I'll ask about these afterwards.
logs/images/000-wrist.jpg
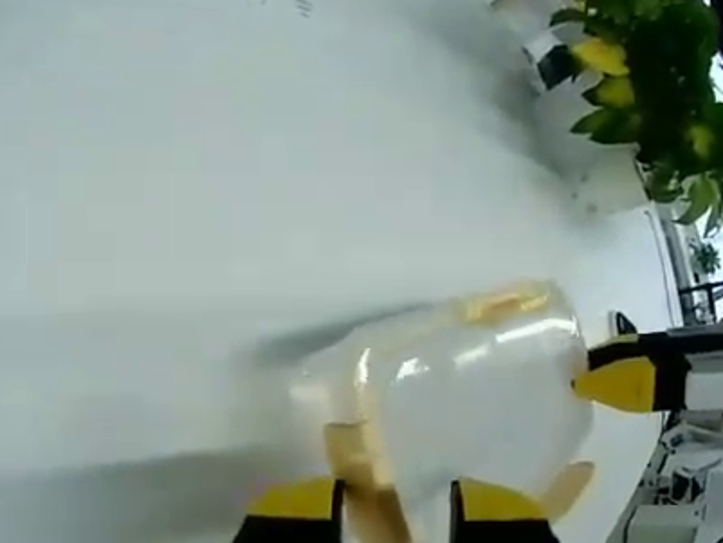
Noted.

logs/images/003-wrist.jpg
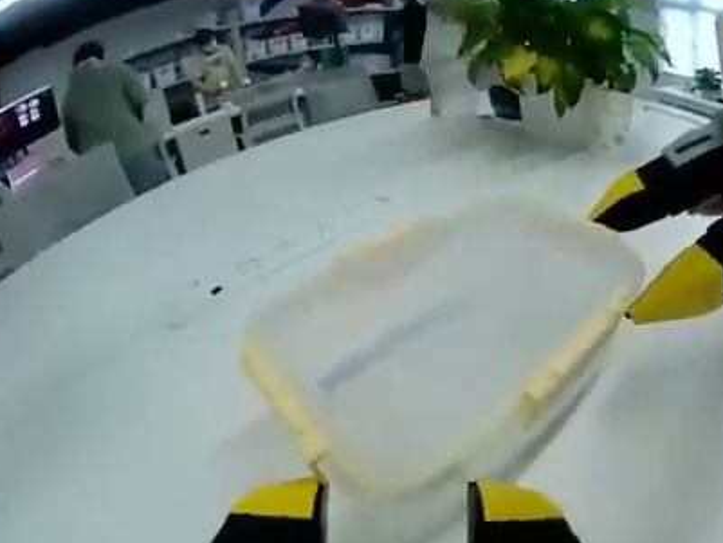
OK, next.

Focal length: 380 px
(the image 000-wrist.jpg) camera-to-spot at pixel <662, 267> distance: 38 inches
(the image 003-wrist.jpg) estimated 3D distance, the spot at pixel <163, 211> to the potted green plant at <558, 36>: 27 inches
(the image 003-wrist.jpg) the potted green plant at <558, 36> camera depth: 16 inches
